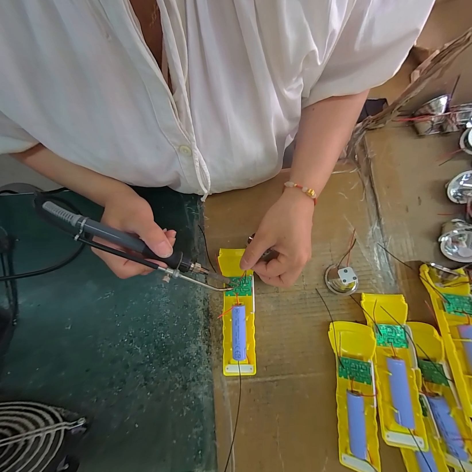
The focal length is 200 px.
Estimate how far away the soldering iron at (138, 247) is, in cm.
20.9
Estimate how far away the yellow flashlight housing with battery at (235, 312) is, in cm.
25.8
